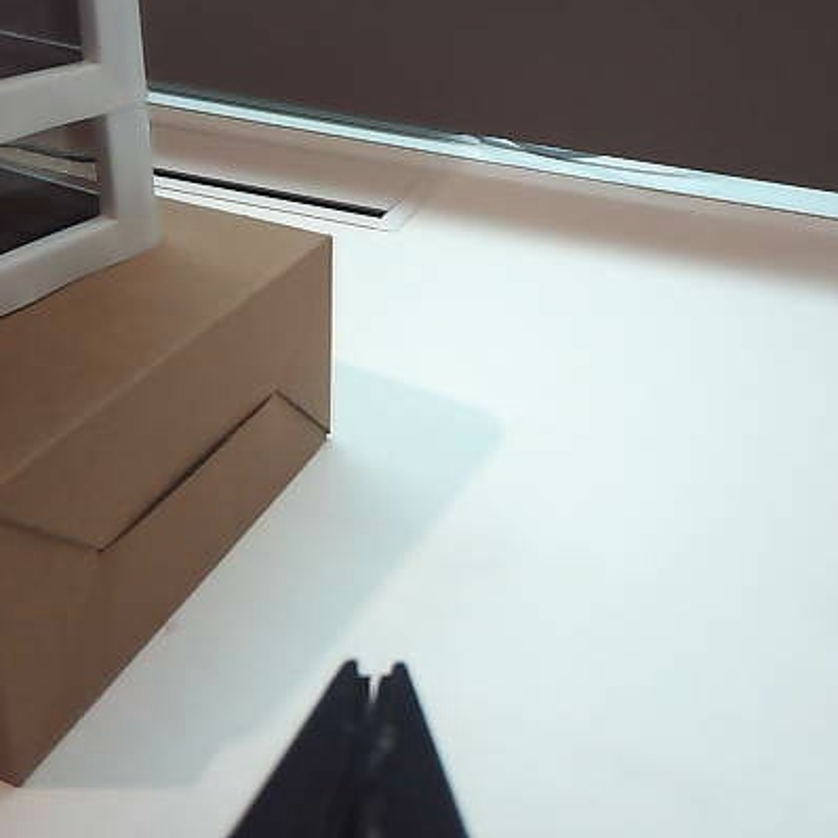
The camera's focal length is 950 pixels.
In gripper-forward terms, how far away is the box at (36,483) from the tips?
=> 11.1 centimeters
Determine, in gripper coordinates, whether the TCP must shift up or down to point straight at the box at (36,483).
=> Down
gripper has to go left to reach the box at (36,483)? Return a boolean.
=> True
